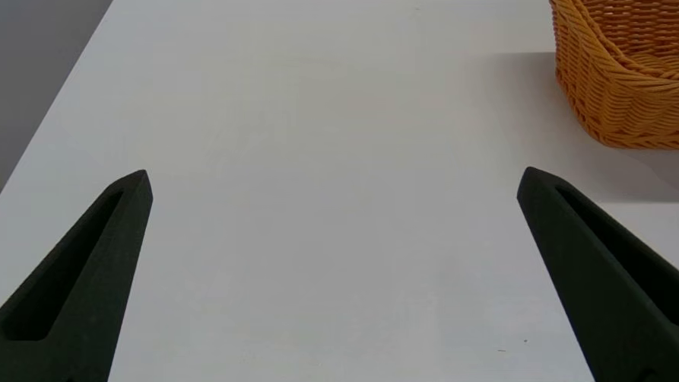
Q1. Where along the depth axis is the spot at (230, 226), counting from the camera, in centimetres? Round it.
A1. 36 centimetres

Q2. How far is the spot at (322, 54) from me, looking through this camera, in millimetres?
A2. 520 millimetres

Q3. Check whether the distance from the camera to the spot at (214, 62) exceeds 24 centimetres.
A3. yes

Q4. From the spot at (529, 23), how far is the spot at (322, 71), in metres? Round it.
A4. 0.26 metres

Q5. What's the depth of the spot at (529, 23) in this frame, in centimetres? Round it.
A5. 58 centimetres

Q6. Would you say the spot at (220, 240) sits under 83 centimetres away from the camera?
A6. yes

